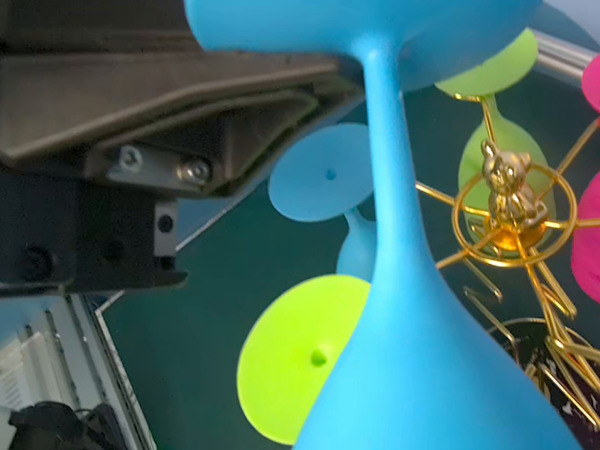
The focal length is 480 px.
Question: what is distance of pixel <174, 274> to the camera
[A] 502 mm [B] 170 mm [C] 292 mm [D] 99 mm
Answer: [B]

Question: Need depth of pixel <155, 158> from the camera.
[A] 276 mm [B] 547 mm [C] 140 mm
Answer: [C]

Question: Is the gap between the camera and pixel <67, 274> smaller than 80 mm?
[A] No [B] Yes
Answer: [A]

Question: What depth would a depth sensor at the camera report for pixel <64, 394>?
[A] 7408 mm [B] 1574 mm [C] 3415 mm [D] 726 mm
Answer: [D]

